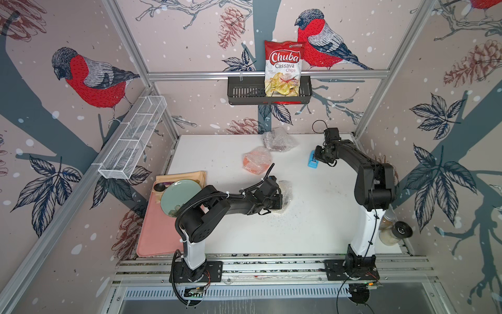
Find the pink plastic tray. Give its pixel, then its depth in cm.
(153, 242), 81.5 cm
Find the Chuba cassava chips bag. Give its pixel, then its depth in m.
(283, 76), 0.873 m
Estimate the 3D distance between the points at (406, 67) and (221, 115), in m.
0.982
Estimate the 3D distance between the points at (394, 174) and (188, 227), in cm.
98.7
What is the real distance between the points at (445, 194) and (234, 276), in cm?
84.7
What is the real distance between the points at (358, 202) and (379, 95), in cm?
71.2
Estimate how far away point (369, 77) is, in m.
0.949
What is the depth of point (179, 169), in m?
1.075
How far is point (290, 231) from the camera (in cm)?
85.2
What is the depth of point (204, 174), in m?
1.015
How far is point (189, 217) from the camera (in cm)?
49.2
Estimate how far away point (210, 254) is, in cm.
81.3
